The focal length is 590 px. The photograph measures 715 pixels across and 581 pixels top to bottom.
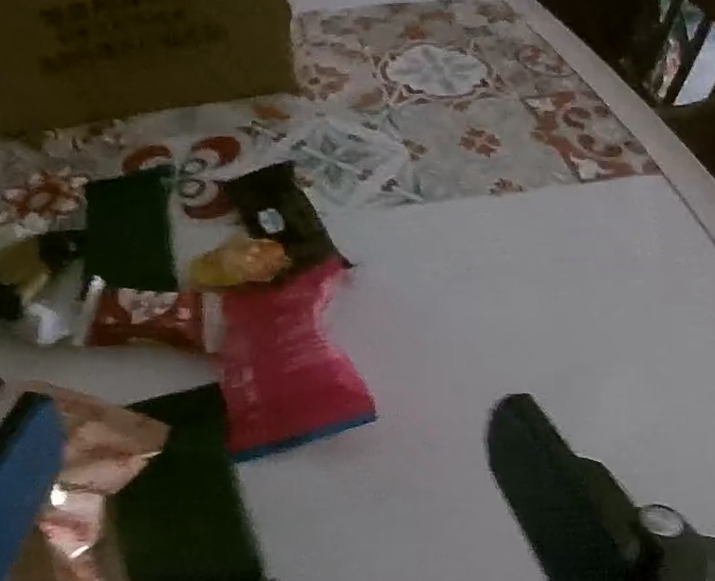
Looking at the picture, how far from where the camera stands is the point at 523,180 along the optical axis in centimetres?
31.2

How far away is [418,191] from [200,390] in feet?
0.520

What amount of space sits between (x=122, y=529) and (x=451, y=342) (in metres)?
0.148

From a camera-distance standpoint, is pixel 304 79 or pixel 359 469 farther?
pixel 304 79

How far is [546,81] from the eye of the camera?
386mm

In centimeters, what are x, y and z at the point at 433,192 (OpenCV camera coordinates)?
(4.1, -5.1, 30.7)

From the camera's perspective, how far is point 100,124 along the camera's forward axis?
371 mm

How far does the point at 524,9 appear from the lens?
473mm

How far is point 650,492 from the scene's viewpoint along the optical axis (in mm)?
192

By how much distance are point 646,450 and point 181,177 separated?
27.9 centimetres

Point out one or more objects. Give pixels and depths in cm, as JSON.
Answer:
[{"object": "cardboard box", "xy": [126, 6], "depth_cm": 31.1}]

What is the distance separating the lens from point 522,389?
8.90 inches

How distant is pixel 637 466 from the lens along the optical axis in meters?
0.200

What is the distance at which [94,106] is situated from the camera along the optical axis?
36.4 centimetres

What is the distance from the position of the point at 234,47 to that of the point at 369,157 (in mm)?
119

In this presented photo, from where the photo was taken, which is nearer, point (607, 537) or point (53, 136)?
point (607, 537)

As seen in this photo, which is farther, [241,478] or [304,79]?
[304,79]

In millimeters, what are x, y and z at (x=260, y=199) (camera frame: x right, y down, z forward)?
(-49, -46, 292)
